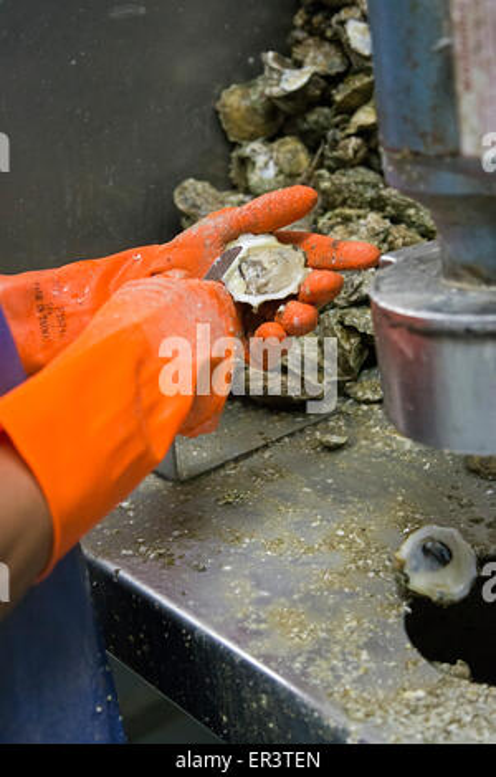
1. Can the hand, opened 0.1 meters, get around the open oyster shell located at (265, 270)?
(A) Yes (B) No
(A)
